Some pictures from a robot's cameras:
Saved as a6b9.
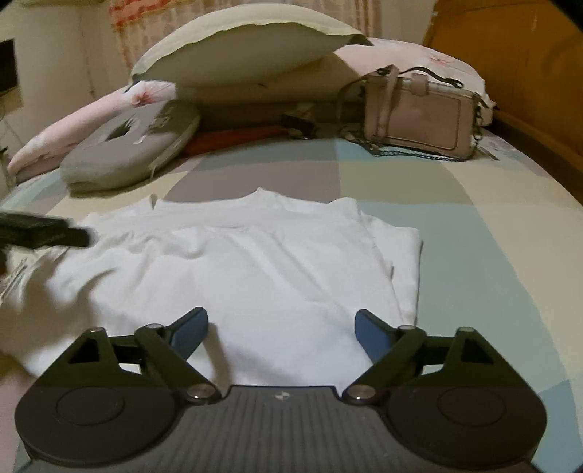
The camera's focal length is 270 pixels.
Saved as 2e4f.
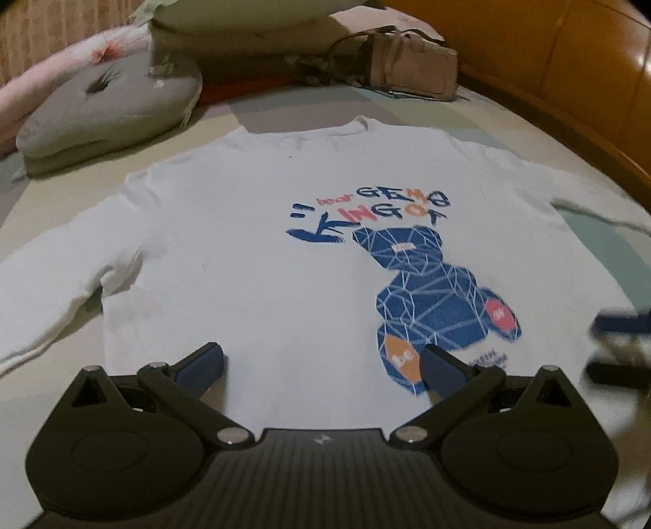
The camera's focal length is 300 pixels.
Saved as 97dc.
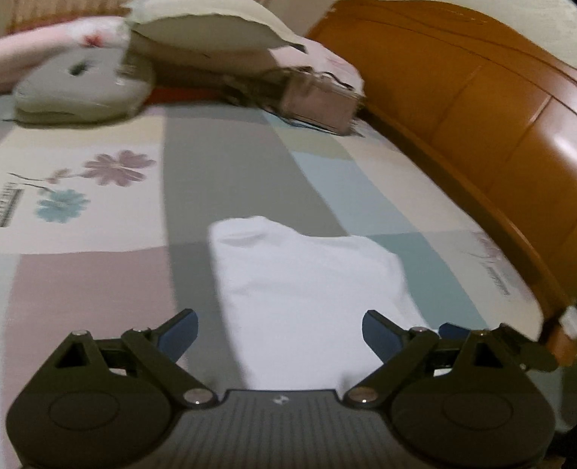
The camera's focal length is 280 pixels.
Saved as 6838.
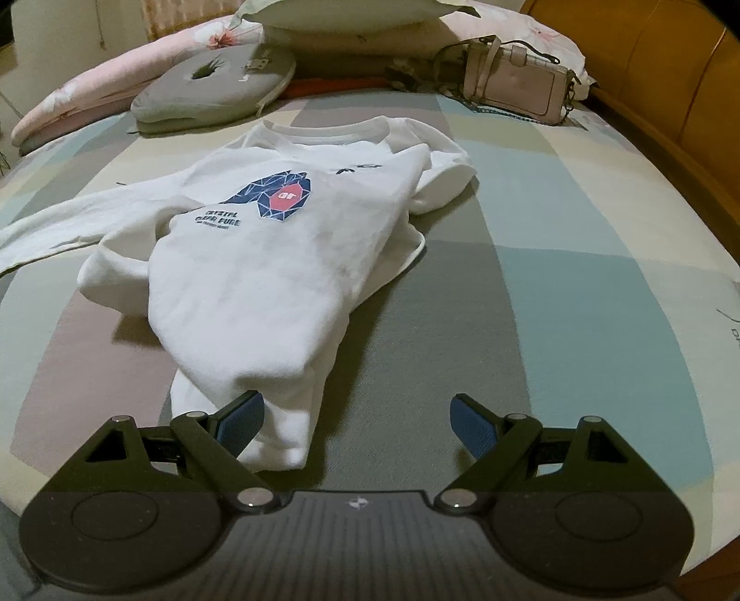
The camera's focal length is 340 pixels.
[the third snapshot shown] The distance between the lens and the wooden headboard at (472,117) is 0.65 m.
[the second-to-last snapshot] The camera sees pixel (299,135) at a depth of 0.62 m.
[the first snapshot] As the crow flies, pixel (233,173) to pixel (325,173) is 0.14 m.
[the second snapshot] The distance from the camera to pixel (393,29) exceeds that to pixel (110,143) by 0.17 m.
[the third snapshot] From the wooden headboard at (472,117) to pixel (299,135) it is 0.53 m.
